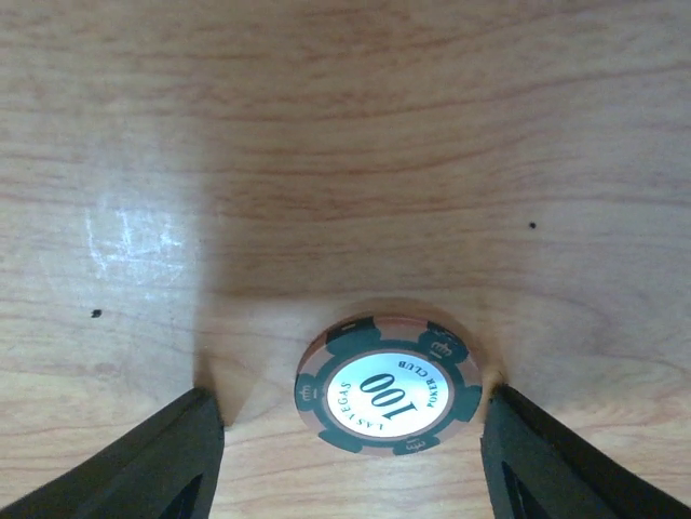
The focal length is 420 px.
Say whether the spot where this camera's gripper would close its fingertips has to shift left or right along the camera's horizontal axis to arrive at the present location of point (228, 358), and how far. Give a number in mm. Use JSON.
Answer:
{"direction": "left", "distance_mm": 26}

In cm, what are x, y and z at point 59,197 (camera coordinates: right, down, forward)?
(-4.8, -1.0, 7.1)

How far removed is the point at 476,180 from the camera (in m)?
0.069

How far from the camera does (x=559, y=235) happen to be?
74 mm

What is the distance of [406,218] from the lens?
0.073 m

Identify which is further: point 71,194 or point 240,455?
point 240,455

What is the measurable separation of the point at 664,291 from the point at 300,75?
77 millimetres

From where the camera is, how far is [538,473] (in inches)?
2.70

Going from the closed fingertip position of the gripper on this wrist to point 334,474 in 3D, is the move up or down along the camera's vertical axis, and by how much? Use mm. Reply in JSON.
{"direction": "down", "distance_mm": 22}

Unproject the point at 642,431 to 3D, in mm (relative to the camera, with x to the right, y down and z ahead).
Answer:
(71, 41, 100)

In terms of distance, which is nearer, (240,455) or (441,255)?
(441,255)

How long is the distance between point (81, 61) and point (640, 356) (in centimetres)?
11.5

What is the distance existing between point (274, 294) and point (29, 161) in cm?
4.6

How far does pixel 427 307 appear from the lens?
0.268ft

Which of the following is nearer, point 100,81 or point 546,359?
point 100,81

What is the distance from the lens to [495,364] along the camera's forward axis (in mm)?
89

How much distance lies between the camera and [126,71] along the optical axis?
6.1cm

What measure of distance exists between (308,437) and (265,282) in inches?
1.76

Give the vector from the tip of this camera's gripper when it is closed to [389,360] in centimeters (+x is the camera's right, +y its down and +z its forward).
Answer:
(0.8, -1.4, -1.1)

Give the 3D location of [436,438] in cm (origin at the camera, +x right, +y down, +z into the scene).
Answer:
(2.1, 4.1, 9.6)

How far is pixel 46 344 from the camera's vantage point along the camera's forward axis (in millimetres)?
87

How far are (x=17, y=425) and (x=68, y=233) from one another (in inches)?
2.31

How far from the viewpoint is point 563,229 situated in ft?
0.241

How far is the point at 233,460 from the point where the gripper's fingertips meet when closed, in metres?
0.035
